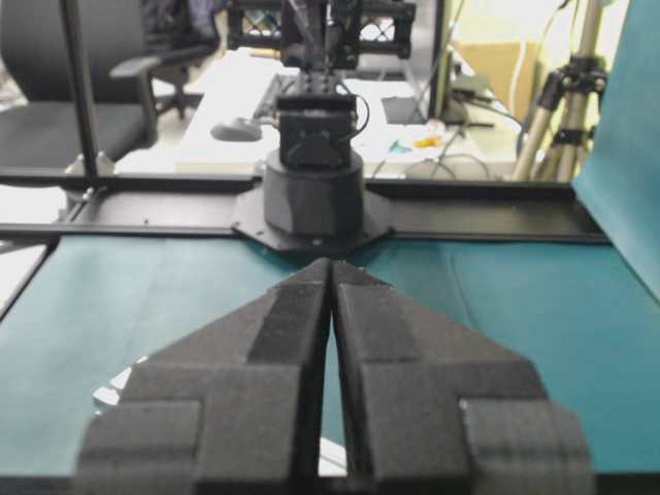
What distance separates the spot at x=152, y=309 from the camera? Report lengths in cm.
68.3
What distance separates the spot at x=347, y=183 from the camera? Report lengths in cm.
80.6
What distance separates the spot at x=50, y=121 from the camera? Report lengths in cm.
207.5
What distance separates the spot at x=491, y=233 from the camera? Report lengths in cm.
83.9
What distance separates the spot at x=98, y=84 from the camera? Report lengths in cm.
220.6
What distance separates the spot at x=391, y=357 from the camera? Report lengths in cm.
8.6
how far away is the spot at x=392, y=334 from the camera in this shot
Report lengths in cm.
9.6
